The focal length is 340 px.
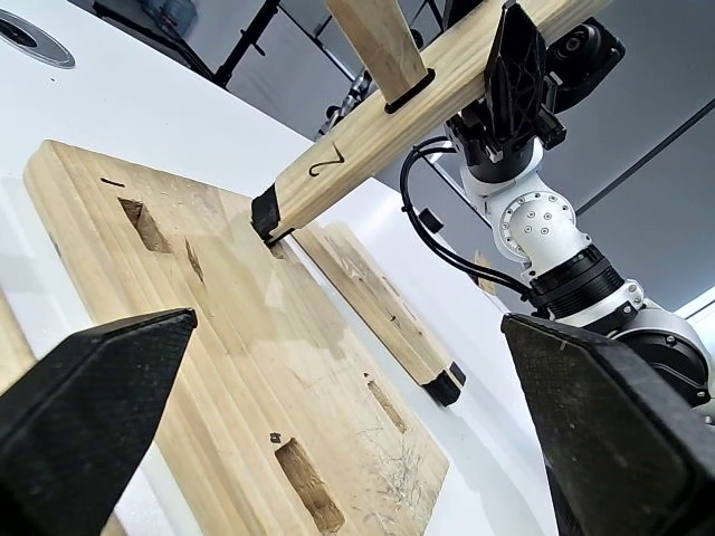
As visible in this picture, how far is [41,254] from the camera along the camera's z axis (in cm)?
14.9

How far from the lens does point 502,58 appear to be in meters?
0.16

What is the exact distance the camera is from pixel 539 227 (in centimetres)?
29.7

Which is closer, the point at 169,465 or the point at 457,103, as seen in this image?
the point at 169,465

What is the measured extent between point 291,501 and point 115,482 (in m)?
0.07

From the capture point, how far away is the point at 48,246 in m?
0.15

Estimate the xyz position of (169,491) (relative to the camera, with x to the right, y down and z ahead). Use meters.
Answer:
(-0.065, 0.069, 0.118)

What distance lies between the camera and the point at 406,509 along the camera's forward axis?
0.17 meters

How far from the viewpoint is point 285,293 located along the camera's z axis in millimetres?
218

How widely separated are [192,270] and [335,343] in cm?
9.6

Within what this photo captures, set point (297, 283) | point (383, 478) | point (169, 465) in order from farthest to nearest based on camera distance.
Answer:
point (297, 283), point (383, 478), point (169, 465)

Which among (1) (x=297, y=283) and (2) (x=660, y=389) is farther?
(1) (x=297, y=283)

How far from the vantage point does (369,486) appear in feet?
0.52

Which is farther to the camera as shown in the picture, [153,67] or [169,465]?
[153,67]

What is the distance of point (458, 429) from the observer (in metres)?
0.33

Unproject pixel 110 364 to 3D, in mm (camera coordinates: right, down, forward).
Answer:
(-46, 13, 64)

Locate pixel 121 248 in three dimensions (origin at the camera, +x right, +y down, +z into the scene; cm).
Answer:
(-10.4, -2.0, 15.0)

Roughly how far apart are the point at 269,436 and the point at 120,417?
0.08 meters

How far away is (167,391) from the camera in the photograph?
0.08 m

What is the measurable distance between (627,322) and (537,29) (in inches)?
8.97

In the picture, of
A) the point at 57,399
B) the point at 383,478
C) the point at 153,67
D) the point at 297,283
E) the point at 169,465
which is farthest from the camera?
the point at 153,67

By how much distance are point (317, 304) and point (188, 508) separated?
14.2 cm

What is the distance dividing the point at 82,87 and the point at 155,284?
0.739ft
